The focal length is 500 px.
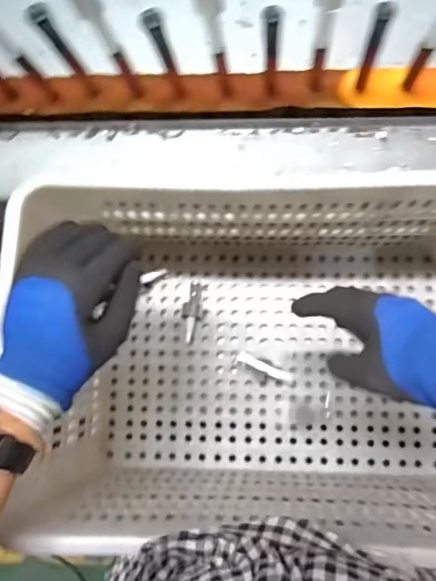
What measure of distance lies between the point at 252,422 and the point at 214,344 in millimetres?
125

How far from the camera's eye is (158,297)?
76.1cm

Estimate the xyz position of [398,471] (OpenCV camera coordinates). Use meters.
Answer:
(0.251, 0.250, 0.688)

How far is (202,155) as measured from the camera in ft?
1.957

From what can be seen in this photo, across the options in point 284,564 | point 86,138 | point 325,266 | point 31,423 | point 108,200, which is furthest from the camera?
point 325,266

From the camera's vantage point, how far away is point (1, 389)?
411mm

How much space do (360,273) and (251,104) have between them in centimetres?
29.8

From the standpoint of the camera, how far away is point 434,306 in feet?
2.336

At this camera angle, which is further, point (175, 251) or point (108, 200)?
point (175, 251)

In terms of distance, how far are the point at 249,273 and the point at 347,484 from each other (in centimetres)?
31.6

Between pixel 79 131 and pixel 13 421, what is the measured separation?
37.1 cm

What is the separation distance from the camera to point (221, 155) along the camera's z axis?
1.944ft

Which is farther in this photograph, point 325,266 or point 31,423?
point 325,266

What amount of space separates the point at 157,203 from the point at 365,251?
0.339 m

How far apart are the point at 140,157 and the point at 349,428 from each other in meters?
0.464

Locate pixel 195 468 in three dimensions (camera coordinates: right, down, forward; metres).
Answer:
(-0.031, 0.249, 0.707)

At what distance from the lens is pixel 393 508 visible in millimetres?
534

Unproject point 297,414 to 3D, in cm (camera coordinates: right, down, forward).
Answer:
(11.3, 17.6, 70.9)

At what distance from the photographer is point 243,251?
2.464 ft

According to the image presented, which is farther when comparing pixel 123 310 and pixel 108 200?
pixel 108 200

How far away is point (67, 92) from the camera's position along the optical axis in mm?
592

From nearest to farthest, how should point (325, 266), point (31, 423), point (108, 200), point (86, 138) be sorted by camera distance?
point (31, 423), point (108, 200), point (86, 138), point (325, 266)

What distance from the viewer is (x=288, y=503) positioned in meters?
0.544
